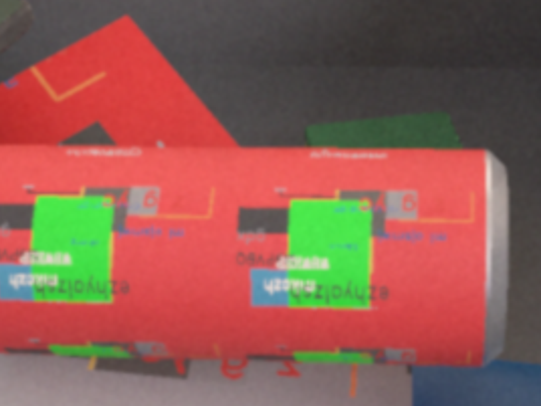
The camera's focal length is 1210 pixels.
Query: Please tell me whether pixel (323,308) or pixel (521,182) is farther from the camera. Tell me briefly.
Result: Given pixel (323,308) and pixel (521,182), the farther one from the lens is pixel (521,182).
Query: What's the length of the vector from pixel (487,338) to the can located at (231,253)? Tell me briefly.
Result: Going straight from pixel (487,338) to the can located at (231,253) covers 62 mm.
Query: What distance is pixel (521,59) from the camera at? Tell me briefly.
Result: From the viewpoint of this photo, pixel (521,59) is 624 mm away.
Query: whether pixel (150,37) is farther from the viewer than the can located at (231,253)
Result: Yes
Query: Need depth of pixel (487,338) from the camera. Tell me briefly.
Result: The distance from the camera to pixel (487,338) is 278 mm.
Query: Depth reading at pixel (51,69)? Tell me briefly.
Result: The camera is separated from pixel (51,69) by 474 mm.
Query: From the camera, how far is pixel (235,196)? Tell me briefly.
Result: Looking through the camera, pixel (235,196) is about 284 mm away.
